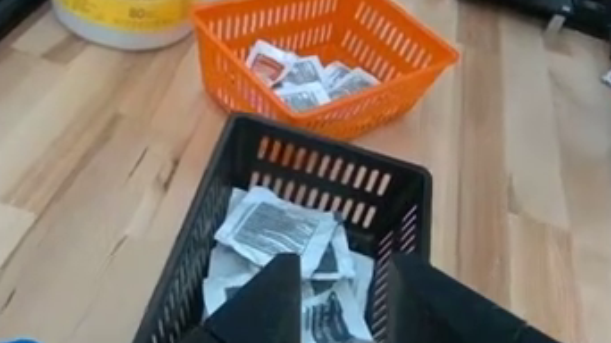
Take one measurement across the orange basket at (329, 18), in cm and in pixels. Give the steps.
Real span ≈ 16.9 cm
Opposite edges: (203, 84), (440, 38)
Span in the image = √((440 - 203)² + (84 - 38)²) = 241 px
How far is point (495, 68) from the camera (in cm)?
51.1
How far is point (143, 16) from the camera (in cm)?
39.5
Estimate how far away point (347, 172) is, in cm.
32.5
